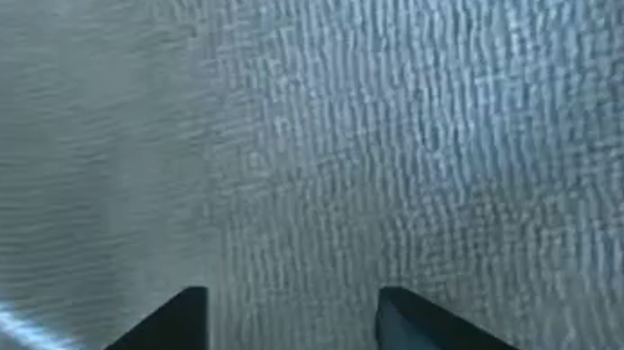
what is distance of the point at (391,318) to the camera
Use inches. It's about 3.9 inches away.
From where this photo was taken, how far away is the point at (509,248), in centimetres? The point at (509,248) sits about 11.8 centimetres away.
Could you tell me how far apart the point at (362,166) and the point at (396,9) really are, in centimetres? Just about 3.1 centimetres.
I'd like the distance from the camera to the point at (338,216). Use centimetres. Roughly 12.3 centimetres from the viewpoint.
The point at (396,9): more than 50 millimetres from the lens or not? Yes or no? yes
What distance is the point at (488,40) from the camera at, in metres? Around 0.116 metres.
